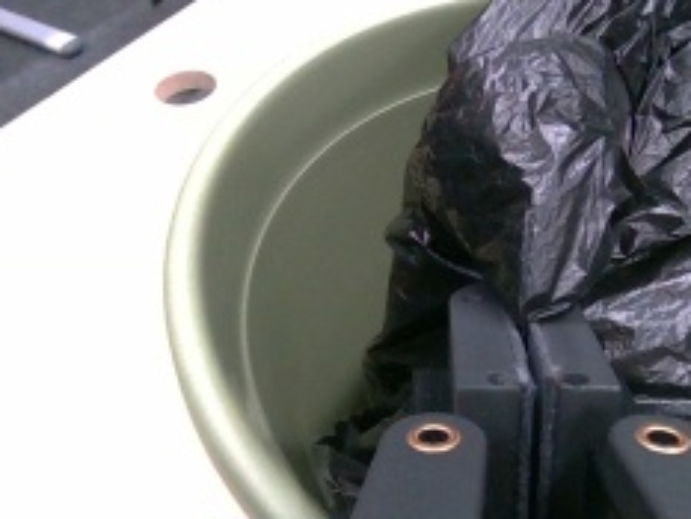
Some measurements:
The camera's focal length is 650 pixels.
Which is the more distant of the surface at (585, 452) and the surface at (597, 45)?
the surface at (597, 45)

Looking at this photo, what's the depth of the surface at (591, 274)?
0.096 m

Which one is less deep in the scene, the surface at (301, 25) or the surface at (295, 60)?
the surface at (295, 60)

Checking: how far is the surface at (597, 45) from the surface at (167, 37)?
0.530 m

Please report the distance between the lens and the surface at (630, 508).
0.061 m

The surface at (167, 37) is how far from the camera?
0.599 m

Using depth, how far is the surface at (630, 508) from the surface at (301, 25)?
0.588 m

